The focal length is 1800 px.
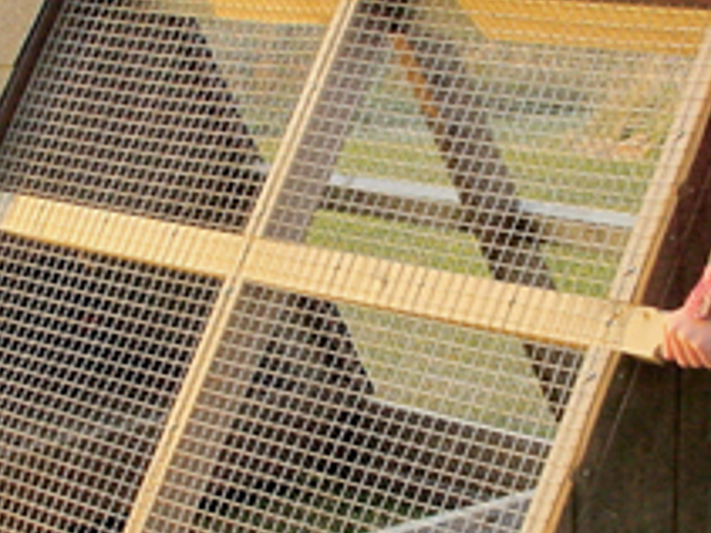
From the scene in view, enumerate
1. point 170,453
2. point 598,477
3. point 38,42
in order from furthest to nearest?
point 38,42 → point 170,453 → point 598,477

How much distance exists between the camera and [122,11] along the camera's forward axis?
3938 millimetres

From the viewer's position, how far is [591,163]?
11.9 ft

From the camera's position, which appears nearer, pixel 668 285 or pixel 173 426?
pixel 668 285

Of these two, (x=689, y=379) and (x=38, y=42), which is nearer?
(x=689, y=379)

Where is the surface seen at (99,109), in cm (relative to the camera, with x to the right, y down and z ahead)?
(-56, -35, 398)

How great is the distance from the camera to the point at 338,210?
3866 mm

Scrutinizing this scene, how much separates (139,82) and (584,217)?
114 cm

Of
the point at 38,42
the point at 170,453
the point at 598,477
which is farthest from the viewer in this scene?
the point at 38,42

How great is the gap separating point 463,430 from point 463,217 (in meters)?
0.98

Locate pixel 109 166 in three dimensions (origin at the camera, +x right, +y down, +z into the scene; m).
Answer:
(-0.53, -0.22, 3.90)

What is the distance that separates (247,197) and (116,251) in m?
0.49

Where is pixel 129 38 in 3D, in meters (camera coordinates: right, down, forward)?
(-0.48, -0.49, 3.87)

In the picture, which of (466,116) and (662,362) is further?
(466,116)

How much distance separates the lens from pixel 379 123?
3593 millimetres

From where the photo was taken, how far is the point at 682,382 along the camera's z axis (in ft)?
9.66

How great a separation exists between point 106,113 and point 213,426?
95 cm

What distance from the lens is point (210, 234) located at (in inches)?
134

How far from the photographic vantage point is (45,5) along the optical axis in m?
3.93

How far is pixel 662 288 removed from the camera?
2.79 meters

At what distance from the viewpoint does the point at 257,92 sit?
12.8 ft

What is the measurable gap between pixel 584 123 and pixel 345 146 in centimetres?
57

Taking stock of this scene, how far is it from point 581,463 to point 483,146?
0.89 meters
